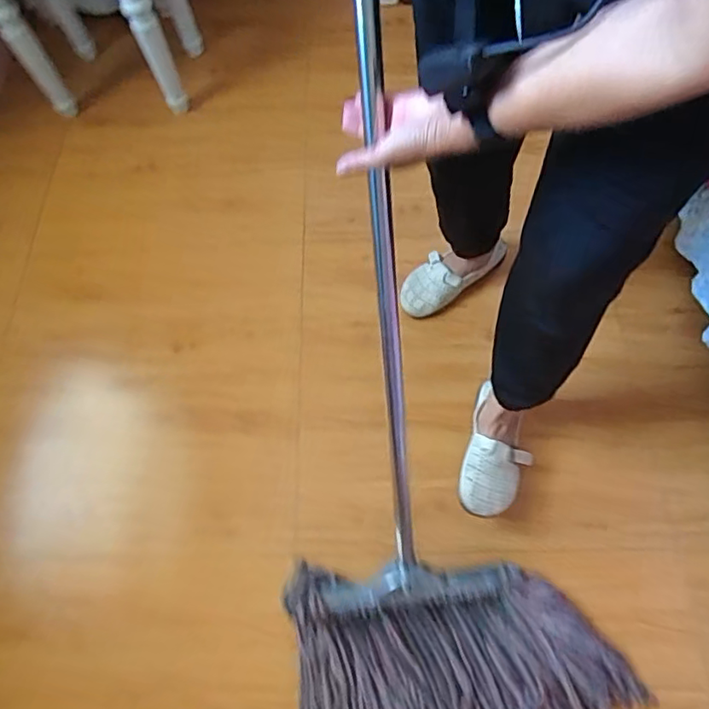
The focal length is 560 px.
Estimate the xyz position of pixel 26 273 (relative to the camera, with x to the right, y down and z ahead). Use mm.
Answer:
(-703, -176, 1183)

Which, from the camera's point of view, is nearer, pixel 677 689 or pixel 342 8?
pixel 677 689

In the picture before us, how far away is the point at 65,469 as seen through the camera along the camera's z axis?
43.09 inches

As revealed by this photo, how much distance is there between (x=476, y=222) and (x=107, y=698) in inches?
37.14

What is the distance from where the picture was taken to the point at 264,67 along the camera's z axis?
141.6 cm

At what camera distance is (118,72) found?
147.3cm

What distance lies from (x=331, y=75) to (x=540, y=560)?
1.185 meters

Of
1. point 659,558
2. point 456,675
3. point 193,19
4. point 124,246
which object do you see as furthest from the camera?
point 193,19

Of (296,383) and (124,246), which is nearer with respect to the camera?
(296,383)

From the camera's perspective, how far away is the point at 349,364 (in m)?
1.084

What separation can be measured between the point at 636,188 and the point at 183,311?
3.030 feet

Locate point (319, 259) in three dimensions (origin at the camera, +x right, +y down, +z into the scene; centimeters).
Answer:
(-7.3, -19.9, 115.4)

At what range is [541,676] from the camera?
854mm

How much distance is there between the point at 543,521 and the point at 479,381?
0.255 metres

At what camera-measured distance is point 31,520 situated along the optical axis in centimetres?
106.7

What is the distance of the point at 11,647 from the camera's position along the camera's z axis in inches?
38.87

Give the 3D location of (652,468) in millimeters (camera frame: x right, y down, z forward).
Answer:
(510, 192, 997)

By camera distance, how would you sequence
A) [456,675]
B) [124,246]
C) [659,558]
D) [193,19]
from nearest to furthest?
[456,675], [659,558], [124,246], [193,19]

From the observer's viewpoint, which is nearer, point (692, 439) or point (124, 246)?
point (692, 439)

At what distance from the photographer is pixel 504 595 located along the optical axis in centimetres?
88.5

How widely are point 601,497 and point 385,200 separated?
69.0 centimetres

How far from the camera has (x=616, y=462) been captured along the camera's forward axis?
1010mm

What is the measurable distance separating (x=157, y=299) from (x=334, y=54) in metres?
0.779
